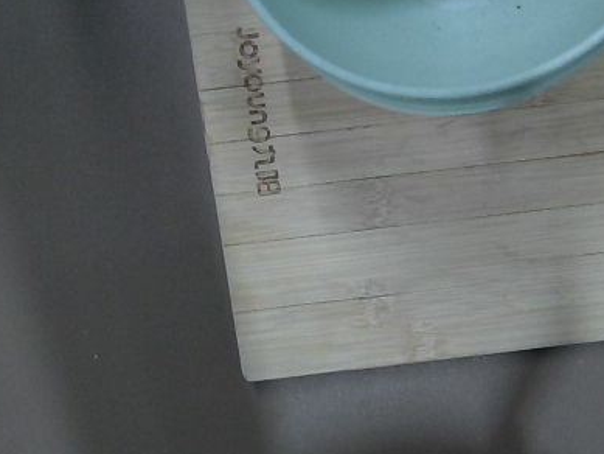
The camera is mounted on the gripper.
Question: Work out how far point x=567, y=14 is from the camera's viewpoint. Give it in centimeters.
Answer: ~21.2 cm

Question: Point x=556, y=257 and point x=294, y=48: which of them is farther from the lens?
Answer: point x=556, y=257

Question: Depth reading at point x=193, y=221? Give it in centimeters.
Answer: ~33.5 cm

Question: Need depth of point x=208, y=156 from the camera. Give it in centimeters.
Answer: ~31.7 cm

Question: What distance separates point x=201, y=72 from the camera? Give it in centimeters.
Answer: ~31.0 cm

